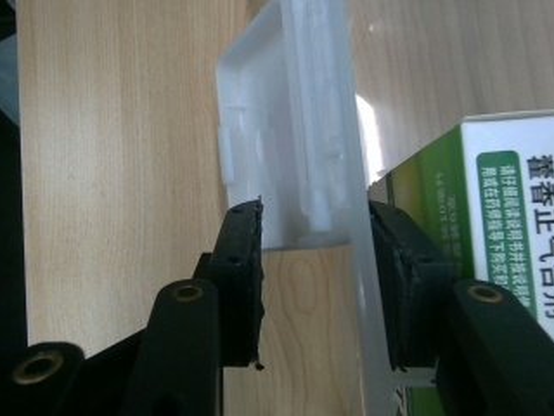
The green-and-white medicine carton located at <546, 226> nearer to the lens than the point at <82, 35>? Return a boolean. True
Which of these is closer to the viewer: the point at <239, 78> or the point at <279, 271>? Closer: the point at <239, 78>
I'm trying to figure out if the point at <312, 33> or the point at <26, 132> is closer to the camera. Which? The point at <312, 33> is the nearer one.
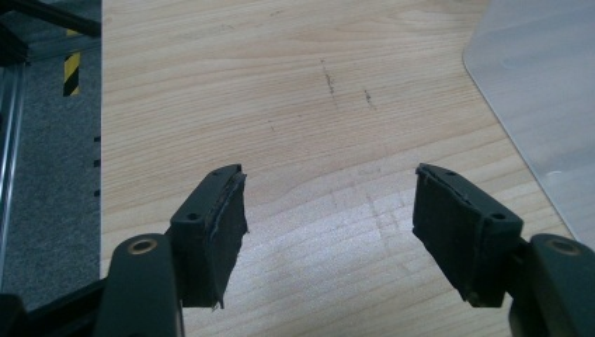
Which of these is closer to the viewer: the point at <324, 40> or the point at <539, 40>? Closer: the point at <539, 40>
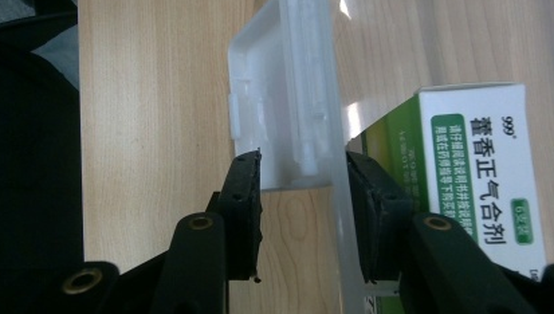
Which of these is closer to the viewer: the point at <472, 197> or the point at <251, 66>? Closer: the point at <472, 197>
